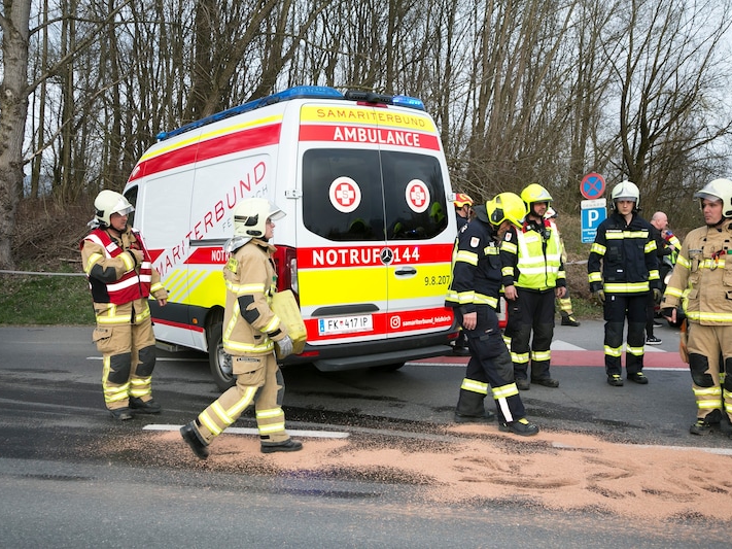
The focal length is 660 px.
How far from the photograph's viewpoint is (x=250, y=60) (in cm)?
1688

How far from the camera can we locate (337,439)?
4750mm

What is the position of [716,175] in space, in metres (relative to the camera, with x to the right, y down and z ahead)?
(13.30, -3.76, 25.52)

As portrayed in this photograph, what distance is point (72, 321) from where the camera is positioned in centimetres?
1144

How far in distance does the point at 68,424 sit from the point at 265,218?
241cm

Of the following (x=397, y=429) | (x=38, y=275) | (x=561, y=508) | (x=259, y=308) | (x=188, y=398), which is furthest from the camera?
(x=38, y=275)

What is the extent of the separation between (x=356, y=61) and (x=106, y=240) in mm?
14407

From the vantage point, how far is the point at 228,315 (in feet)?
14.9

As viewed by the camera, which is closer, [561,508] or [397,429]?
[561,508]

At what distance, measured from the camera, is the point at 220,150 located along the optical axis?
19.5 ft

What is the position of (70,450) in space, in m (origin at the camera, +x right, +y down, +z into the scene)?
(-2.04, 1.21, 4.52)

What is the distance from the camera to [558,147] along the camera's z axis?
19.3 metres

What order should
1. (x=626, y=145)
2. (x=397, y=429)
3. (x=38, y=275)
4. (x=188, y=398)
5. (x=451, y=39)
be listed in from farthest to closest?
(x=626, y=145), (x=451, y=39), (x=38, y=275), (x=188, y=398), (x=397, y=429)

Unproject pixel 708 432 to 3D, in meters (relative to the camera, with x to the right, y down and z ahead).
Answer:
(2.53, 1.16, 4.95)

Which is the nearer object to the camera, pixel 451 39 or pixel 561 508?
pixel 561 508

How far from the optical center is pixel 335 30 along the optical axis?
776 inches

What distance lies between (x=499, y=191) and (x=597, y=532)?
13348mm

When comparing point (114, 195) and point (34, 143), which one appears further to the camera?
point (34, 143)

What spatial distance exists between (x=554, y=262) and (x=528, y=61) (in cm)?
1467

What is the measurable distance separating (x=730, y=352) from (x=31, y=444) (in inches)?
201

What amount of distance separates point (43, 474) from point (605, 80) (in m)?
24.1

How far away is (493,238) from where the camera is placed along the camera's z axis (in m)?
5.24

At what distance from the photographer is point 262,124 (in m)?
5.49
